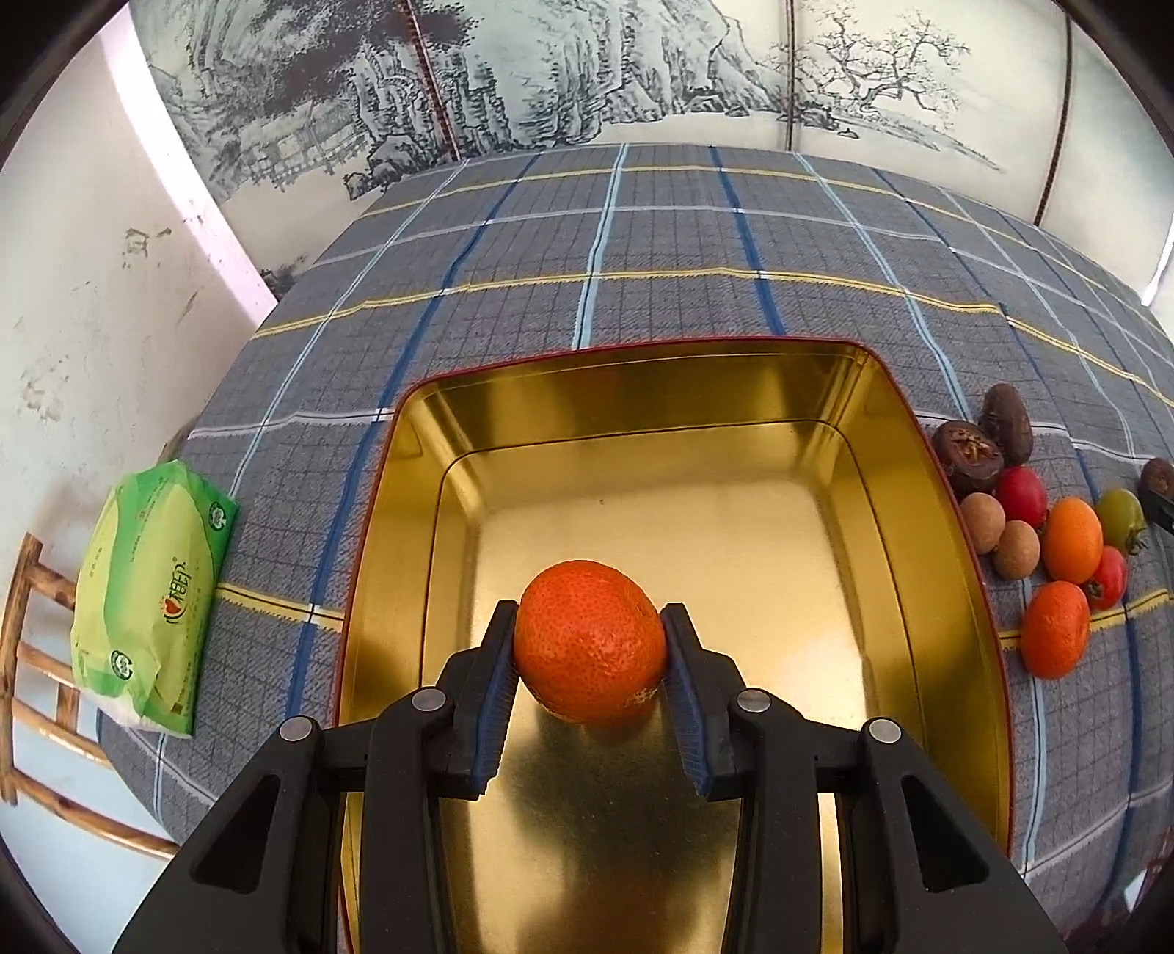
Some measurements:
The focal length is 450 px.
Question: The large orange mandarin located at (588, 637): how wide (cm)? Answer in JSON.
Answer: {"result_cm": 3.5}

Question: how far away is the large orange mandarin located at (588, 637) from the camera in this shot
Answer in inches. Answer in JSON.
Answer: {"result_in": 3.7}

